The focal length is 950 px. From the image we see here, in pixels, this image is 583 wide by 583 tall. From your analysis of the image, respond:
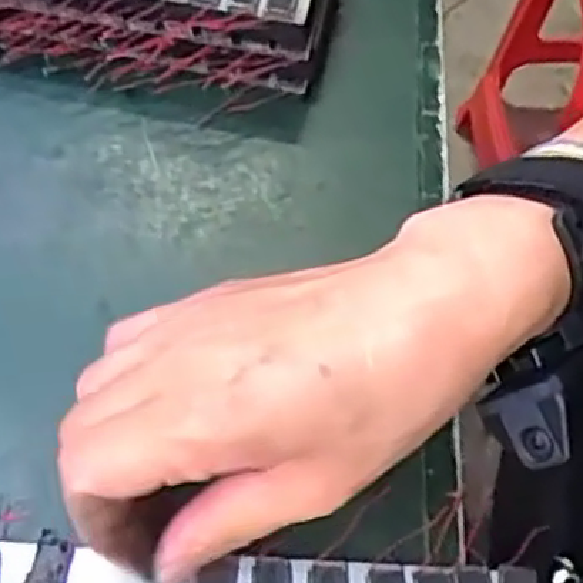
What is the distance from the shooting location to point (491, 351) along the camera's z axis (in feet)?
0.91

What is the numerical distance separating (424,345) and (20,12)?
252mm

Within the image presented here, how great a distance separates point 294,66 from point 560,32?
126.1 cm

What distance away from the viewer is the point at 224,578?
12.18 inches

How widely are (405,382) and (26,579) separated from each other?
5.35 inches

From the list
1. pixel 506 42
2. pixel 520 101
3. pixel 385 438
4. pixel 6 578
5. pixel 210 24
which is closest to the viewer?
pixel 385 438

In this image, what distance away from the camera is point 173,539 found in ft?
0.94

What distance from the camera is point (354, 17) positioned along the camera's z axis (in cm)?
46.5

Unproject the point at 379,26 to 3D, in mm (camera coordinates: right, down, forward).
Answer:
(44, -132, 465)

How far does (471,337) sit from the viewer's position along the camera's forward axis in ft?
0.90

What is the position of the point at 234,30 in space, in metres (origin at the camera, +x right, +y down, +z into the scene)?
(-0.025, -0.113, 0.404)

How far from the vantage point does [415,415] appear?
0.27 meters

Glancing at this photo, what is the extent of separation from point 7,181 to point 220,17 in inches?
4.46

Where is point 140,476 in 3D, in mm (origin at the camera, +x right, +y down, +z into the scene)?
(-42, 51, 268)

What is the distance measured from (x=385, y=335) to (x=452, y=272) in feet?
0.10

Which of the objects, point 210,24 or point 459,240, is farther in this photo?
point 210,24

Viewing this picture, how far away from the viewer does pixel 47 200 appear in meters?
0.40

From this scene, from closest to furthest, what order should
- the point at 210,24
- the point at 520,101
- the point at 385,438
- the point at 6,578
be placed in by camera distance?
the point at 385,438 < the point at 6,578 < the point at 210,24 < the point at 520,101

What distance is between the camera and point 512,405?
31.4cm

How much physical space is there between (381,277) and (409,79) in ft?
0.62

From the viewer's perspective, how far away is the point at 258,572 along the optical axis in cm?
31.1

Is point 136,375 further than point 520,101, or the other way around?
point 520,101
